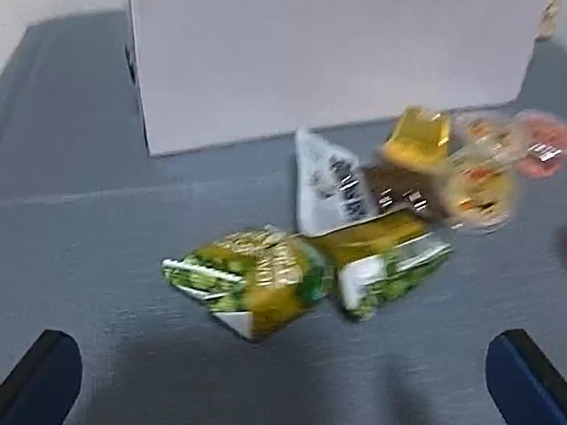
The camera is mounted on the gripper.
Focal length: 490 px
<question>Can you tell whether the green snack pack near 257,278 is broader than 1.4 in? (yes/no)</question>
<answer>yes</answer>
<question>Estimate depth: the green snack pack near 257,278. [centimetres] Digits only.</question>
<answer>18.8</answer>
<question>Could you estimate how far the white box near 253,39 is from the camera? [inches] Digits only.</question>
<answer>10.2</answer>
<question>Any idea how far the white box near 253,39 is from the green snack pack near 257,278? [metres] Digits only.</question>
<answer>0.137</answer>
